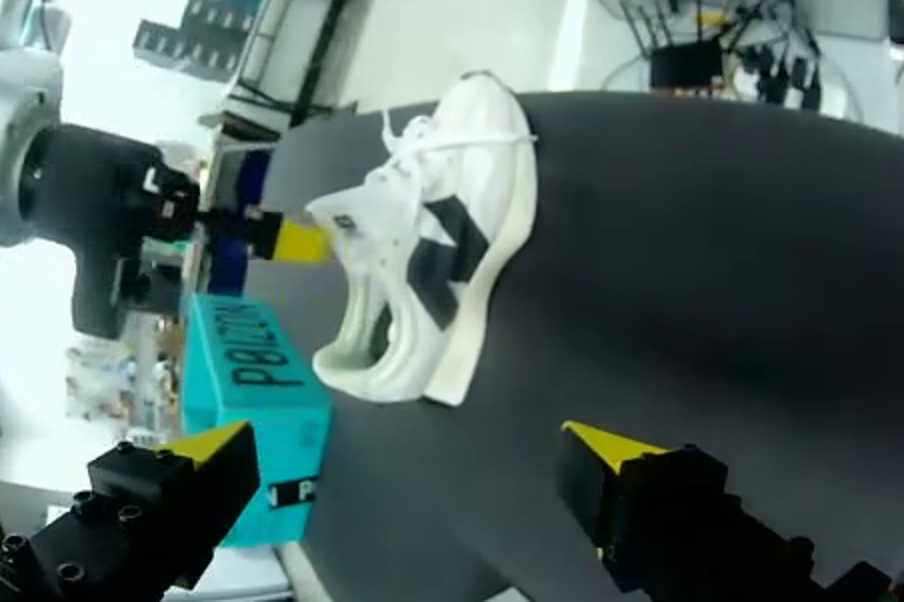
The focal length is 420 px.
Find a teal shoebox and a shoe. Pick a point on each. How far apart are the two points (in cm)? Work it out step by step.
Teal shoebox: at (245, 371), depth ≈ 55.2 cm
Shoe: at (437, 221), depth ≈ 31.6 cm
Offset across the image ≈ 30.8 cm
Depth offset = 55.2 - 31.6 = 23.6 cm
Distance = sqrt(offset across the image^2 + depth offset^2) = sqrt(30.8^2 + 23.6^2) = 38.8 cm
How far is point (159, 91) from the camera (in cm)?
242.5
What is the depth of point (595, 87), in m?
1.080
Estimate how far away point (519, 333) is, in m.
0.321
